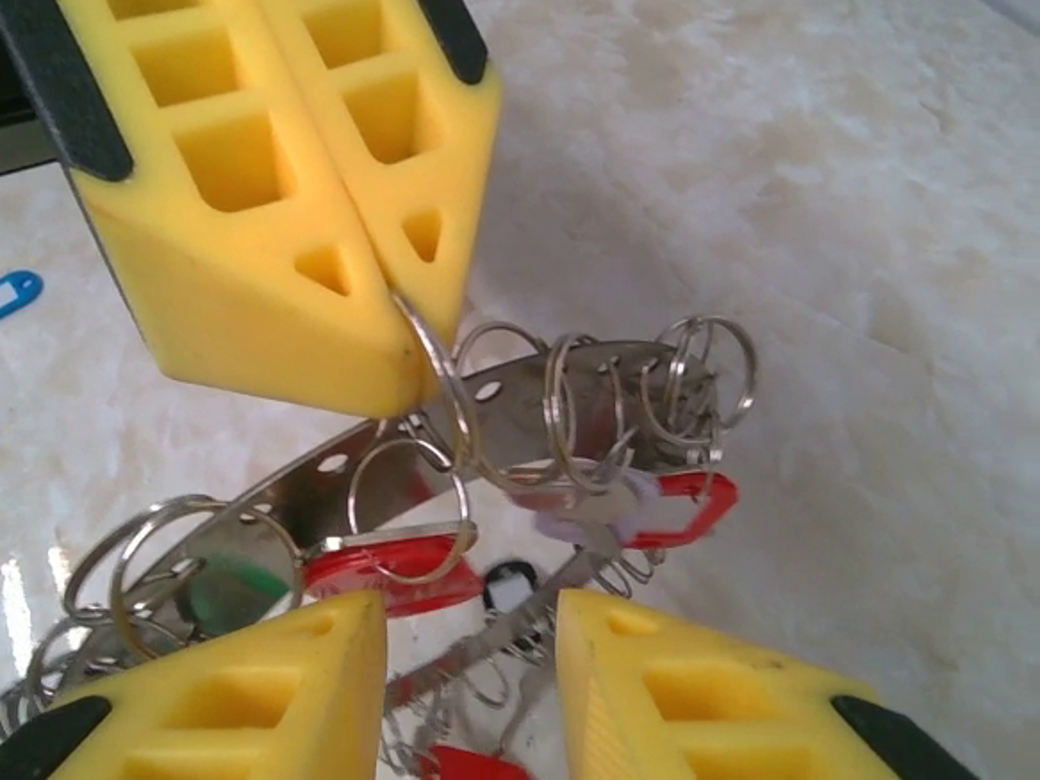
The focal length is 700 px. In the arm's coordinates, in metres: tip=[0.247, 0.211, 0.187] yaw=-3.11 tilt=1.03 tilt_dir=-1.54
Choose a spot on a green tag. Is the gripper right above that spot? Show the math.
Green tag: at (229, 588)
Spot straight below the gripper: (466, 742)
Gap right in the picture ≈ -0.044 m
Gap up in the picture ≈ 0.013 m
Picture right, in the arm's axes = (cos(yaw), sin(yaw)) = (cos(-3.11), sin(-3.11)) = (-1.000, -0.032)
Picture up, in the arm's axes = (-sin(yaw), cos(yaw)) = (0.032, -1.000)
Move = gap right × picture right + gap up × picture up = -0.044 × (-1.000, -0.032) + 0.013 × (0.032, -1.000) = (0.044, -0.012) m
New position = tip + move = (0.247, 0.211) + (0.044, -0.012) = (0.291, 0.199) m
Distance to move = √(0.044² + (-0.012)²) = 0.046 m
Lined up (within 0.02 m)? 0.046 ≥ 0.02, so no
